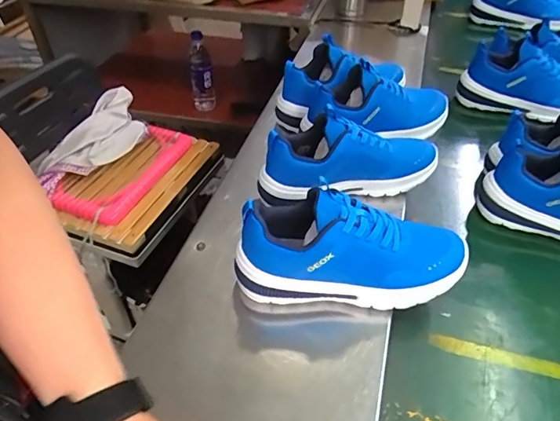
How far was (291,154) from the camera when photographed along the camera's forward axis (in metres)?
0.562

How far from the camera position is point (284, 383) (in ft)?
1.456

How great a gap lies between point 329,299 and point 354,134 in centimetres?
20.6

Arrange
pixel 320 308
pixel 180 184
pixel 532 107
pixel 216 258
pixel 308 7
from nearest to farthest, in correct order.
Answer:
pixel 320 308 < pixel 216 258 < pixel 532 107 < pixel 180 184 < pixel 308 7

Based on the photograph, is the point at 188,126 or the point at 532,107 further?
the point at 188,126

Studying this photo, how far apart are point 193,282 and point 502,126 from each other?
70.4cm

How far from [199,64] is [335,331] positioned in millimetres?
907

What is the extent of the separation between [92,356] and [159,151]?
2.824 feet

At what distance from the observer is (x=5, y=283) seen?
0.905 feet

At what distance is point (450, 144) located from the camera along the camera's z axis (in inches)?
32.22

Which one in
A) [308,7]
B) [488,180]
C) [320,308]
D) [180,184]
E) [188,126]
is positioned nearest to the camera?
[320,308]

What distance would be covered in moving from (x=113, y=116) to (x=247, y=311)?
74.6 centimetres

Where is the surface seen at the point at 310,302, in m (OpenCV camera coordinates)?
(0.034, 0.102, 0.505)

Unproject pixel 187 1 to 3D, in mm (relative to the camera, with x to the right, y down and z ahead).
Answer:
(-223, -503, 1100)

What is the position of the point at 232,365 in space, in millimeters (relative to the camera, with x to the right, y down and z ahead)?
(-48, 155, 459)

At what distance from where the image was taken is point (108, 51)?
1.525 m

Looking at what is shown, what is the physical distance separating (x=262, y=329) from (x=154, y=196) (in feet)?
1.805

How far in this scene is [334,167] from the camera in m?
0.597

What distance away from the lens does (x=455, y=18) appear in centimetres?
130.0

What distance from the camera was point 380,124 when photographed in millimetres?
704

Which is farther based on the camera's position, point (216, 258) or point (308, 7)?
point (308, 7)

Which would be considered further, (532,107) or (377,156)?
(532,107)

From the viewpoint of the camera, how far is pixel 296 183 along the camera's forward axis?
0.575 metres
